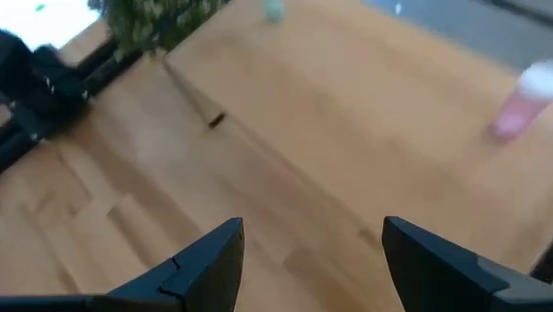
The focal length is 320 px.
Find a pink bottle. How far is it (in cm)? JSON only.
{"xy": [544, 83], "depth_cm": 20.3}
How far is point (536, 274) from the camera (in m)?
0.20
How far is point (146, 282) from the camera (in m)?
0.06
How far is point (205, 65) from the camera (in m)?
0.35
